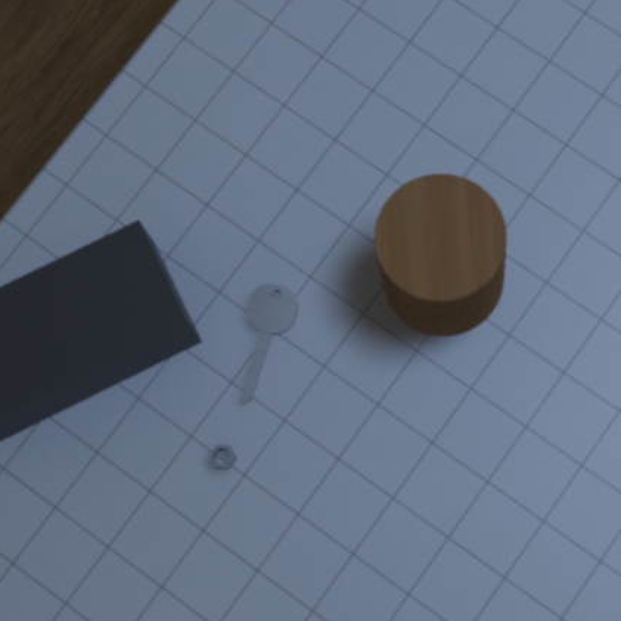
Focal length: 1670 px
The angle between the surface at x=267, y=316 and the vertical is 90 degrees.
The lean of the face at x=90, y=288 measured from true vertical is 90 degrees.
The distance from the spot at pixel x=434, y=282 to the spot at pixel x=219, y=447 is 123mm.
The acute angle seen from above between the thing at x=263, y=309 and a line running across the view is 73 degrees.
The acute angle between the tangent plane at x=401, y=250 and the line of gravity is 90 degrees.
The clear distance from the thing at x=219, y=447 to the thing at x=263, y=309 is 18mm.
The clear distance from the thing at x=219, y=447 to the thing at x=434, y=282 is 89mm.
